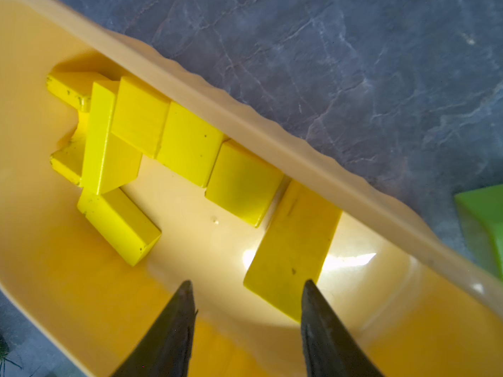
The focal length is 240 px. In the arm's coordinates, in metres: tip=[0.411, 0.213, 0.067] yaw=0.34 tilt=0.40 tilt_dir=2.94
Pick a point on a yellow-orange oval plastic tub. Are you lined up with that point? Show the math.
Yellow-orange oval plastic tub: at (433, 319)
Going straight down, the gripper lands at: (257, 271)
Offset right in the picture ≈ 0.078 m
Offset up in the picture ≈ -0.021 m
Picture right, in the arm's axes = (cos(yaw), sin(yaw)) = (cos(0.34), sin(0.34)) = (0.943, 0.333)
Picture up, in the arm's axes = (-sin(yaw), cos(yaw)) = (-0.333, 0.943)
Move = offset right × picture right + offset up × picture up = 0.078 × (0.943, 0.333) + (-0.021) × (-0.333, 0.943) = (0.081, 0.006) m
Target = tip + move = (0.411, 0.213) + (0.081, 0.006) = (0.492, 0.219) m
Length of the move = √(0.081² + 0.006²) = 0.081 m
Lined up (within 0.02 m)? 0.081 ≥ 0.02, so no
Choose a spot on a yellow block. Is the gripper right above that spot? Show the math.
Yellow block: at (291, 252)
Going straight down, the gripper lands at: (257, 271)
Offset right in the picture ≈ 0.014 m
Offset up in the picture ≈ 0.007 m
Picture right, in the arm's axes = (cos(yaw), sin(yaw)) = (cos(0.34), sin(0.34)) = (0.943, 0.333)
Picture up, in the arm's axes = (-sin(yaw), cos(yaw)) = (-0.333, 0.943)
Move = offset right × picture right + offset up × picture up = 0.014 × (0.943, 0.333) + 0.007 × (-0.333, 0.943) = (0.011, 0.011) m
Target = tip + move = (0.411, 0.213) + (0.011, 0.011) = (0.422, 0.224) m
Length of the move = √(0.011² + 0.011²) = 0.016 m
Lined up (within 0.02 m)? 0.016 < 0.02, so yes
